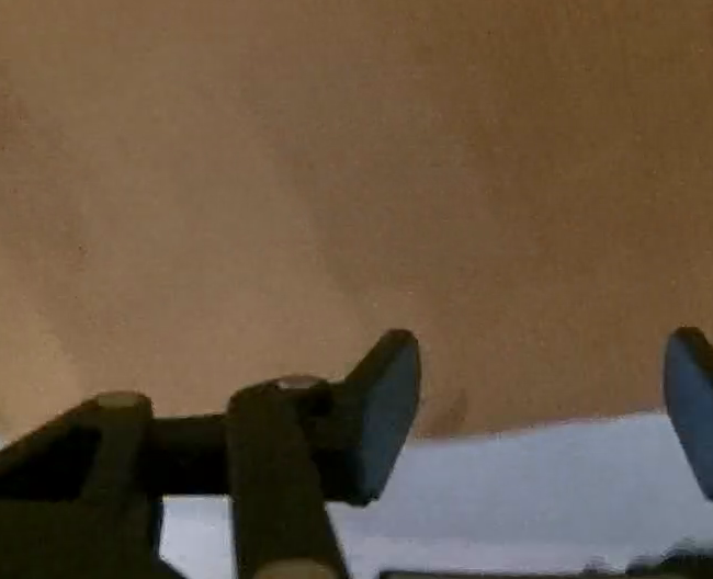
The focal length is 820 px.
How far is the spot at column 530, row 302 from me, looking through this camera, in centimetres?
That's 19.9 centimetres.
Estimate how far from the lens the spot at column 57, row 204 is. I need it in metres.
Roughly 0.242 metres from the viewpoint.
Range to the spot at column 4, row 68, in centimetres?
21.3 centimetres or so.
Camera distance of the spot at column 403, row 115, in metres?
Close to 0.177 metres.
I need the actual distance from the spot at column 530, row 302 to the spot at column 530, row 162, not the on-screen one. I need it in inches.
1.6 inches
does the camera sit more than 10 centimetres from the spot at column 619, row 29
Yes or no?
Yes.
